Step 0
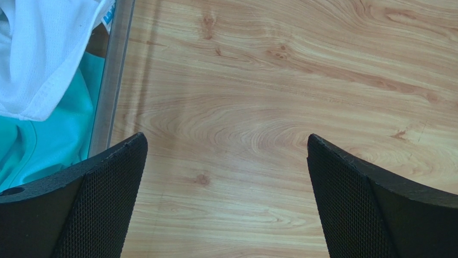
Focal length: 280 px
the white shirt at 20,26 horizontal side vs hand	left
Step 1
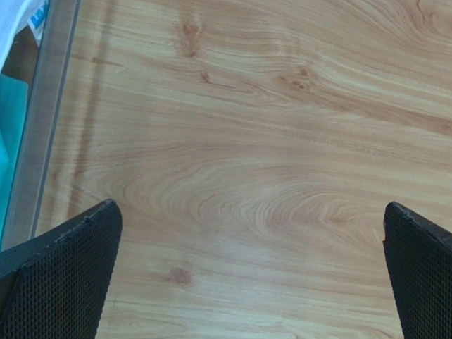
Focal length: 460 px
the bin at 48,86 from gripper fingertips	5 inches
